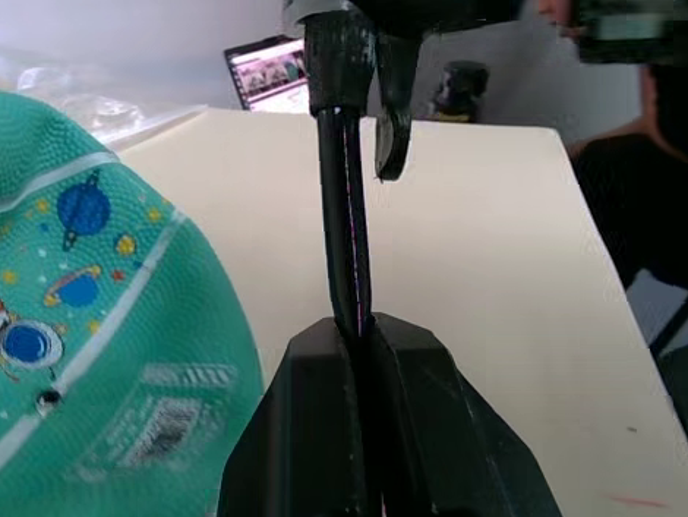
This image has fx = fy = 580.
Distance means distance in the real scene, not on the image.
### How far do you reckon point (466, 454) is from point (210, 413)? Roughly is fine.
Measured in 3D, the distance from point (466, 454) to point (210, 413) is 122 millimeters.

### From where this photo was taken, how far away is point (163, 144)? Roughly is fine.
Point (163, 144) lies at roughly 553 millimeters from the camera.

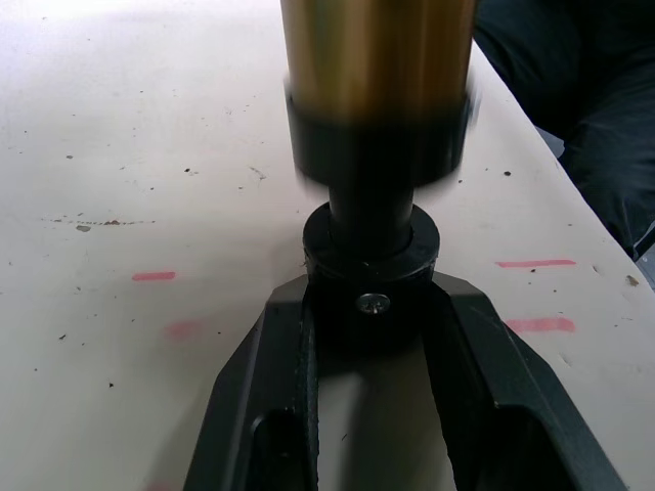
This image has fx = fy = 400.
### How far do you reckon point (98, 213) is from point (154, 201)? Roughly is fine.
Measured in 3D, the distance from point (98, 213) to point (154, 201) is 17 millimeters.

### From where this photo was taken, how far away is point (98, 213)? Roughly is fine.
Point (98, 213) lies at roughly 128 millimeters from the camera.

